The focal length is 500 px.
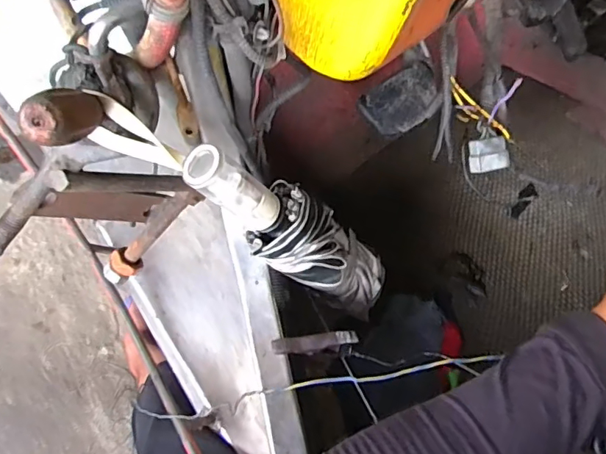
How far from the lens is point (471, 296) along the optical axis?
24.85 inches

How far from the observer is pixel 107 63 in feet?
0.977

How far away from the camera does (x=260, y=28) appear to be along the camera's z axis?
323mm

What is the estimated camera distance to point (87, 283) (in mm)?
1229

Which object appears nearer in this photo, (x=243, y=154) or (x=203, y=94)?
(x=203, y=94)

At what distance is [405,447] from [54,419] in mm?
1083

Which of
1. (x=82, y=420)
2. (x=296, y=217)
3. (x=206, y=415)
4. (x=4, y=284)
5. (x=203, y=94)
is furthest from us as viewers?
(x=4, y=284)

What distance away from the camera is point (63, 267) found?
127.5cm

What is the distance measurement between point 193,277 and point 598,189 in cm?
56.9

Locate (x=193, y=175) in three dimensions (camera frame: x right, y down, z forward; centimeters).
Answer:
(-7.2, -3.4, 32.8)

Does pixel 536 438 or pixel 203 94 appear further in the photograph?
pixel 203 94

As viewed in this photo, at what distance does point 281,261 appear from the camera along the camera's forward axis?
1.348ft

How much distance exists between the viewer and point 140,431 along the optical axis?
2.170 feet

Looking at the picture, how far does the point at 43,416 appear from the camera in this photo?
3.707 feet

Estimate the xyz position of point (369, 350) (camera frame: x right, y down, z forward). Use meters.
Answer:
(0.076, 0.142, 0.581)

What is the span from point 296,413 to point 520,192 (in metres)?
0.472

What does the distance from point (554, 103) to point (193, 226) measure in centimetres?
56.7

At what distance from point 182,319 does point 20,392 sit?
2.442 ft

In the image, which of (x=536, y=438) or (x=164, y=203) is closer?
(x=536, y=438)

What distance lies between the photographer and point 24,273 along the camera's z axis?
1.274 metres

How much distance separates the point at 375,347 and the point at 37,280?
3.354 feet

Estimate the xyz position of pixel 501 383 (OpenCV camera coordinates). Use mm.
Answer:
(118, 93, 304)

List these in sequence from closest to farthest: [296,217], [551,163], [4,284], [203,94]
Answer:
[203,94], [296,217], [551,163], [4,284]
